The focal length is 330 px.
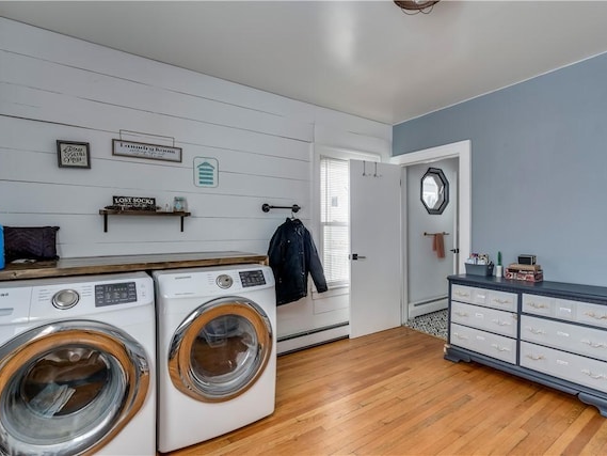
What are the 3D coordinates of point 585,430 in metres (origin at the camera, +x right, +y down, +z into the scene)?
(1.66, 1.19, 1.85)

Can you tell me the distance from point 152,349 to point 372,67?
2.43m

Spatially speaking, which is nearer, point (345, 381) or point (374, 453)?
point (374, 453)

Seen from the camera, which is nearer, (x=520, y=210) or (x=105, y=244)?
(x=105, y=244)

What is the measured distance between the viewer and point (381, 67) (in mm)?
2519

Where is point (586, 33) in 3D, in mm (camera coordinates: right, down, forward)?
(1837, -1261, 2042)

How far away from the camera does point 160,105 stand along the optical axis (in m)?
2.55

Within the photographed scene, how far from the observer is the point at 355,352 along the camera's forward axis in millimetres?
3104

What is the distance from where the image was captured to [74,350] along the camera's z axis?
1565mm

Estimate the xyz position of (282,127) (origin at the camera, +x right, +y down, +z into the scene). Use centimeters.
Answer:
(-20, -96, 313)

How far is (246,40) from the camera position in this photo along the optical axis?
222 cm

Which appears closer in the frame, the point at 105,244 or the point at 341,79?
the point at 105,244

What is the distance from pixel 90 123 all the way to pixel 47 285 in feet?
4.24

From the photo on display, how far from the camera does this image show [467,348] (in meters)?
2.72

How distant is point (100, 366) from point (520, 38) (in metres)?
3.15

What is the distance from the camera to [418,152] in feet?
11.9

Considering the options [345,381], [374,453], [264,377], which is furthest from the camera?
[345,381]

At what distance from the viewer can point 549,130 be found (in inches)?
101

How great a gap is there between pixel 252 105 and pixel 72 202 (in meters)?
1.61

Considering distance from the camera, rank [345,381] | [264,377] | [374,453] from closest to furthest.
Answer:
[374,453], [264,377], [345,381]

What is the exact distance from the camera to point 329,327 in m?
3.43

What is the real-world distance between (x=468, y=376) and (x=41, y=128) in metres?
3.55

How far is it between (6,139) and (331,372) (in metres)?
2.77
